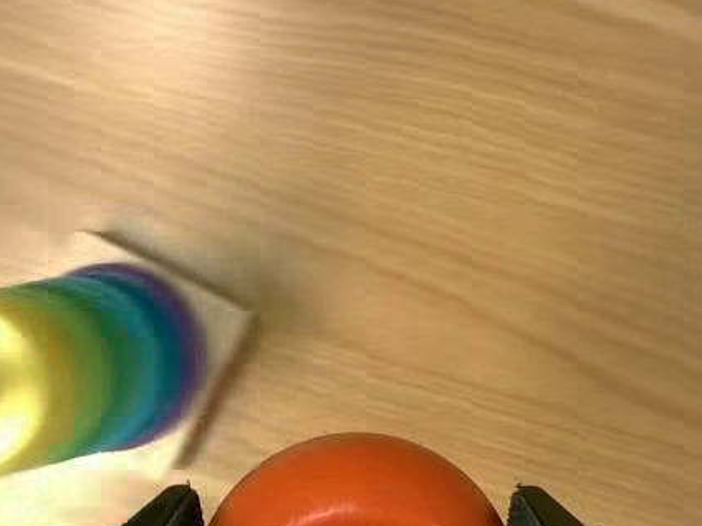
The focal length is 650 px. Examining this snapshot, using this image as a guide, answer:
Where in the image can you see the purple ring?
[192,348]

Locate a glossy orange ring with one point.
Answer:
(353, 516)

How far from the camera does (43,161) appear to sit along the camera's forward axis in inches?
11.89

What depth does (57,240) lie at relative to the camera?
0.985ft

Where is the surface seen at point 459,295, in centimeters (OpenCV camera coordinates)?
(5.1, 1.5, 30.1)

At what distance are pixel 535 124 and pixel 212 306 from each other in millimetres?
171

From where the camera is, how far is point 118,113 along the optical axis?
0.30 m

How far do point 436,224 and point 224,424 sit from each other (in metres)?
0.14

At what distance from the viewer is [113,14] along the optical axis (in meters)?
0.30

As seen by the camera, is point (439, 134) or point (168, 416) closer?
point (168, 416)

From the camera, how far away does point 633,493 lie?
0.30 meters

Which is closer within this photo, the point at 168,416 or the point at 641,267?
the point at 168,416

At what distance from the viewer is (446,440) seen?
29.8cm

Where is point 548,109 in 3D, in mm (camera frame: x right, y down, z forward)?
(93, -72, 305)

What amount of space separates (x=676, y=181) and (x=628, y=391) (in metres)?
0.10

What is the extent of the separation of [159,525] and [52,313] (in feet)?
0.41

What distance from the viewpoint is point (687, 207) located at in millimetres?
304

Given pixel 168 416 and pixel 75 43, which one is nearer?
pixel 168 416

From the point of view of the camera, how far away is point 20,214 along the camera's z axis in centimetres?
30.1
